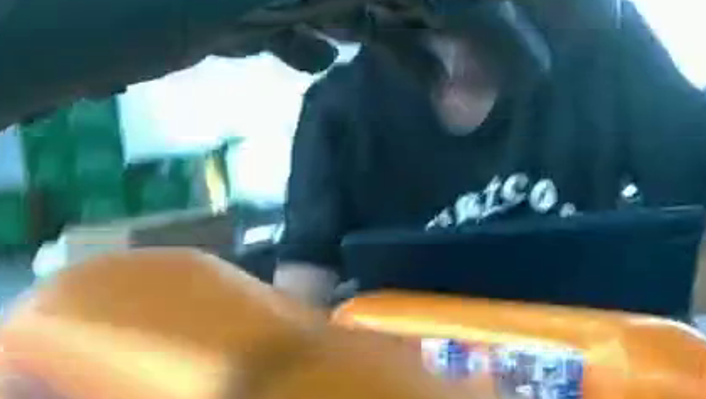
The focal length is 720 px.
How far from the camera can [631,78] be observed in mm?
692

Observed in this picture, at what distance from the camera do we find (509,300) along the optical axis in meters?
0.477

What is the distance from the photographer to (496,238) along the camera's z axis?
450 mm

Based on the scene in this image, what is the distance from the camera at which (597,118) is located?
0.711 m

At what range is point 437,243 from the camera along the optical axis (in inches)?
17.91

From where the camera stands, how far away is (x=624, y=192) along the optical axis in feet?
2.379

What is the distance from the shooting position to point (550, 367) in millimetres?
359

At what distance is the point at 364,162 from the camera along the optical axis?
29.92 inches
